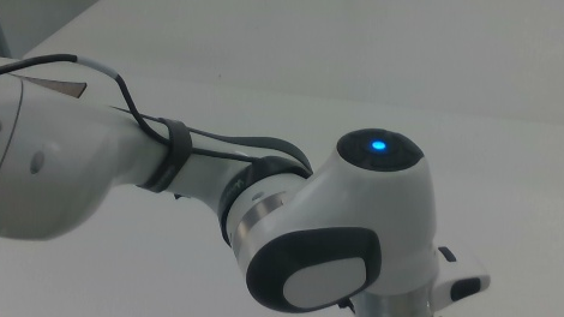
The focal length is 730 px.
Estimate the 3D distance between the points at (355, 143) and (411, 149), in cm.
4.5
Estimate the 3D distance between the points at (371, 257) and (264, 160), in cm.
13.3
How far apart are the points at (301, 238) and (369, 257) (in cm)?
5.9
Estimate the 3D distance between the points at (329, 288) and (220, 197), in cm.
13.6
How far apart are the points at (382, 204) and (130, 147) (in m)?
0.205
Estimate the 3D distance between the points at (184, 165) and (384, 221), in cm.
18.0
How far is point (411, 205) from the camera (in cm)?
58.5
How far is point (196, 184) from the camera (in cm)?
65.8
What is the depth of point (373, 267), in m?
0.596
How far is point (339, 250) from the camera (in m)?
0.574
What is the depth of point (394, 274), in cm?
62.1
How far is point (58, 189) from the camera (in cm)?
48.0
